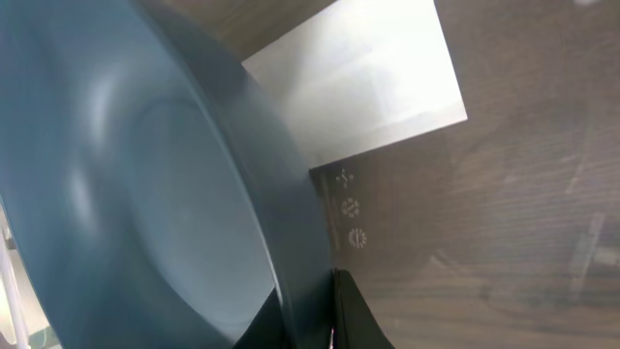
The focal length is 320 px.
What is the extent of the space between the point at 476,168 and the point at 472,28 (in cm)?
5.5

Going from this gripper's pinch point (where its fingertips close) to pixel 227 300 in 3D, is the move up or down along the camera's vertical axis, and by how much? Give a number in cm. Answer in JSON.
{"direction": "down", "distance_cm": 2.8}

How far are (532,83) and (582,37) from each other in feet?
0.06

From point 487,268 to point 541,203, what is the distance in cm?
3.3

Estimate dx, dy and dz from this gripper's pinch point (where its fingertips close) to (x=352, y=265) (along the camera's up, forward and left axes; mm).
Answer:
(-13, 69, -24)

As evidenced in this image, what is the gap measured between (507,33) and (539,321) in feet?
0.36

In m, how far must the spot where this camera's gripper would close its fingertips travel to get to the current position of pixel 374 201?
0.07

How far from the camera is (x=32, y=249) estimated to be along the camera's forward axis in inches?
6.73

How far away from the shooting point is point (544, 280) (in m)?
0.12

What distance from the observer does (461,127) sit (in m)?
0.13

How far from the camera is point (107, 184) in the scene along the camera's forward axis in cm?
17.2

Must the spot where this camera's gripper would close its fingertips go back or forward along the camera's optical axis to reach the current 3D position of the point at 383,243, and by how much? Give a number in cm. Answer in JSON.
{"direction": "forward", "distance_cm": 5.8}

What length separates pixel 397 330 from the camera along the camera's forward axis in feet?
0.51

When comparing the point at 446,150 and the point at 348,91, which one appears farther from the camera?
the point at 348,91

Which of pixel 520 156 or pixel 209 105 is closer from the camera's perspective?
pixel 209 105

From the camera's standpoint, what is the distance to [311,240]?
3.19 inches

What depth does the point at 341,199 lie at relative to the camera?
0.533ft

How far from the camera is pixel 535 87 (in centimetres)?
11.4

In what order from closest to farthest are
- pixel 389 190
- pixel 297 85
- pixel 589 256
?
pixel 589 256 < pixel 389 190 < pixel 297 85

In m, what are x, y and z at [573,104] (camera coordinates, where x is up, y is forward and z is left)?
(0.024, 0.108, -0.093)

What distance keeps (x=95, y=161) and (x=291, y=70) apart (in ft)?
0.39

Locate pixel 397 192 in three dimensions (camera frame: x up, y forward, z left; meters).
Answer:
(-0.009, 0.146, -0.042)

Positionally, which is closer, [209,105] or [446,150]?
[209,105]

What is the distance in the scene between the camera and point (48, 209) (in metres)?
0.17

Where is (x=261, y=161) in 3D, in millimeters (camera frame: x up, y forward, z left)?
(3, 75, 11)

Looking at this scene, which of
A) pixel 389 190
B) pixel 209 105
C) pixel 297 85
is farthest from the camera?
pixel 297 85

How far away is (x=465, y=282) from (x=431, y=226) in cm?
2.7
